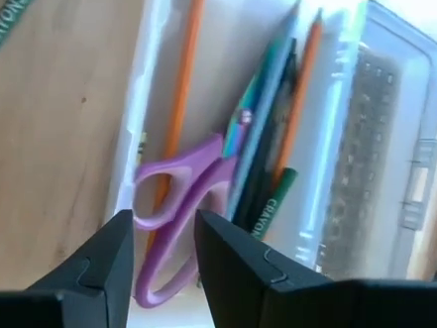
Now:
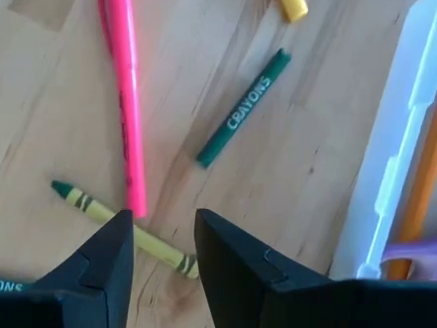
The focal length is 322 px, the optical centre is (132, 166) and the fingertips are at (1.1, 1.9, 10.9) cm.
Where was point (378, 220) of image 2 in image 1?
[131, 137]
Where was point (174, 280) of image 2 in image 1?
out of view
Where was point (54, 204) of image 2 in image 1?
out of view
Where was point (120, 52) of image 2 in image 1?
out of view
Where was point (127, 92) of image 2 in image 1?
out of view
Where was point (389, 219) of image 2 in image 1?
[141, 135]
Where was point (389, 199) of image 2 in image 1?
[139, 116]
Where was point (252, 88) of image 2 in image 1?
[4, 5]
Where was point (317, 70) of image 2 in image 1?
out of view
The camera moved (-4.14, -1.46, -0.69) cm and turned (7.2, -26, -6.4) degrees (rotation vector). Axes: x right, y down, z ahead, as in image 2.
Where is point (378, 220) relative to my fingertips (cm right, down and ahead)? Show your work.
Same point in image 1: (131, 137)
Lens distortion: small
Corrected for the turn = (131, 137) rotated by (-7.2, 26, 6.4) degrees = (289, 186)
Disparity in x = 289 - 378 = -89 px
Pixels from centre = 289 - 132 = 157 px
Depth = (focal length * move right - pixels from centre * move ahead) / disparity = (322 * (-4.14) - 157 * (-0.69)) / (-89) = (-1333.08 - (-108.33)) / (-89) = -1224.75 / (-89) = 13.8 cm
Right of the camera = (x - centre x) * depth / focal length = (378 - 132) * 13.8 / 322 = 10.5 cm
Down from the camera = (y - centre y) * depth / focal length = (220 - 166) * 13.8 / 322 = 2.3 cm
From the fingertips = (right, down, depth) - fingertips = (10.5, 2.3, 13.8) - (1.1, 1.9, 10.9) = (9.4, 0.4, 2.9) cm
Between the fingers? no
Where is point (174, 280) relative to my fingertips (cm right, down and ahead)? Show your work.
Same point in image 1: out of view, so can't triangulate
Depth by eye ~ 16.7 cm
Right of the camera = (x - centre x) * depth / focal length = (174 - 132) * 16.7 / 322 = 2.2 cm
Down from the camera = (y - centre y) * depth / focal length = (280 - 166) * 16.7 / 322 = 5.9 cm
From the fingertips = (right, down, depth) - fingertips = (2.2, 5.9, 16.7) - (1.1, 1.9, 10.9) = (1.1, 4.0, 5.8) cm
Between the fingers? no
